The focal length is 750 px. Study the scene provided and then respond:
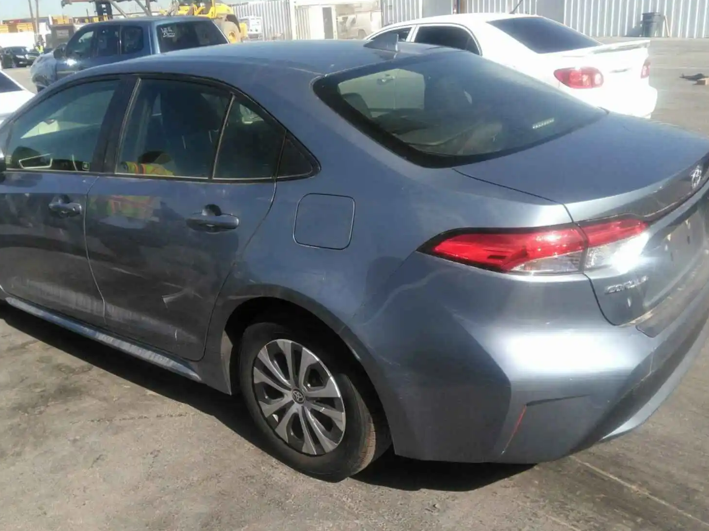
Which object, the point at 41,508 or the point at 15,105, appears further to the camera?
the point at 15,105

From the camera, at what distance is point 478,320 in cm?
242

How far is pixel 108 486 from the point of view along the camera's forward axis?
3.13 metres

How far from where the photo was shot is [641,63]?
26.2ft

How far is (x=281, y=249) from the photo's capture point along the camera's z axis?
9.16ft

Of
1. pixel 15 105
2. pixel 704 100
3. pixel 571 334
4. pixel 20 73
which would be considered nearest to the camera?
pixel 571 334

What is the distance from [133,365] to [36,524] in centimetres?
140

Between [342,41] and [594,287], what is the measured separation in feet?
6.88

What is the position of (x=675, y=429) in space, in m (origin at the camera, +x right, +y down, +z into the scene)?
(1.38, 0.71, 3.33)

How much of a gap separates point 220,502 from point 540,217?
1.68 m

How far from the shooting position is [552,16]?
103ft

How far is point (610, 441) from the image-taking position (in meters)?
2.81

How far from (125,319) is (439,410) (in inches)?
69.2

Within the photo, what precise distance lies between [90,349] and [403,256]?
2.71 m

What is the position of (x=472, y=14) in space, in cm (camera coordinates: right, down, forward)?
(139, -296, 897)

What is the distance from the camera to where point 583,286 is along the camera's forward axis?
240 centimetres

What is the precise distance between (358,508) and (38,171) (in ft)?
8.18

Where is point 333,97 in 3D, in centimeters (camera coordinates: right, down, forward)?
(-8, -66, 295)

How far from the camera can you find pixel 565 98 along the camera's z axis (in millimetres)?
3526

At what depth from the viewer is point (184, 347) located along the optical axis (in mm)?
3351

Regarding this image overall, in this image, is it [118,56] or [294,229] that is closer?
[294,229]

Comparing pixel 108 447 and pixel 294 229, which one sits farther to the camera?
pixel 108 447

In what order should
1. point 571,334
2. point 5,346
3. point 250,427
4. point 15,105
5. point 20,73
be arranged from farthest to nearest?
1. point 20,73
2. point 15,105
3. point 5,346
4. point 250,427
5. point 571,334
